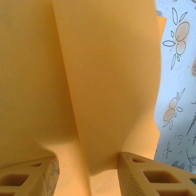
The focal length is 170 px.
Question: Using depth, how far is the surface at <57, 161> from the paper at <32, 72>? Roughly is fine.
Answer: It comes to 5 centimetres.

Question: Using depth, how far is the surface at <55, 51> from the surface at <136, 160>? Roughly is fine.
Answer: It comes to 6 centimetres.

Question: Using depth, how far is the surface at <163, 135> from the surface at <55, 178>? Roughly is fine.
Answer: It comes to 10 centimetres.

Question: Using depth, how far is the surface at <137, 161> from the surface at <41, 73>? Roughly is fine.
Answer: It comes to 6 centimetres.

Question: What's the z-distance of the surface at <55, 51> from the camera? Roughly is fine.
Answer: Roughly 7 centimetres from the viewpoint.

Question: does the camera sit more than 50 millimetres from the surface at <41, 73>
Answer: yes

